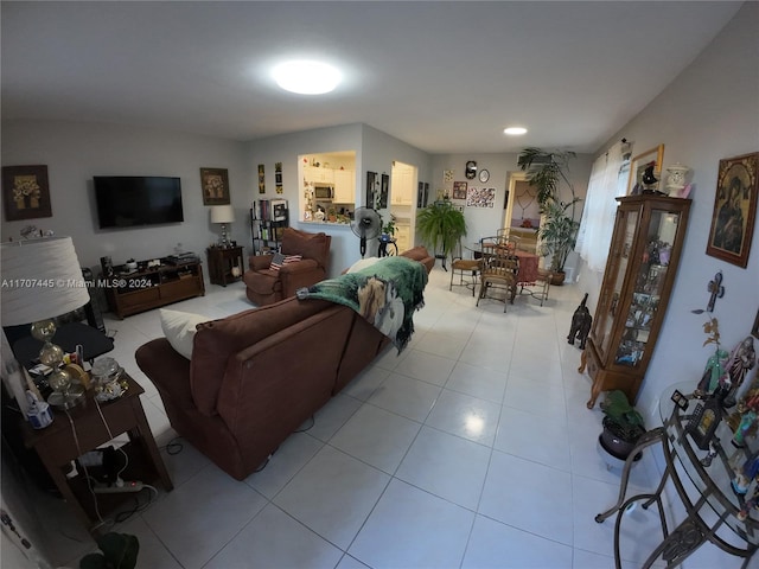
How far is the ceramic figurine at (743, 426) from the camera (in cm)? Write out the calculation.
Opposite edges: (754, 411), (734, 445)
Real span ≈ 11.9 cm
Span in pixels = √((754 − 734)² + (445 − 411)²) = 39 px
Focal length ≈ 300 px
Distance = focal length × real span / span in pixels = 300 × 11.9 / 39 = 91.5 cm
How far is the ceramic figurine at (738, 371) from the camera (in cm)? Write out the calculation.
Opposite edges: (755, 340), (724, 399)
Real span ≈ 23.4 cm
Span in pixels = √((755 − 724)² + (399 − 340)²) = 67 px
Distance = focal length × real span / span in pixels = 300 × 23.4 / 67 = 104.8 cm
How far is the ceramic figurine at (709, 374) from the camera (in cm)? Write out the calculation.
Opposite edges: (723, 349), (703, 395)
Real span ≈ 19.0 cm
Span in pixels = √((723 − 703)² + (395 − 349)²) = 50 px
Distance = focal length × real span / span in pixels = 300 × 19.0 / 50 = 114.0 cm
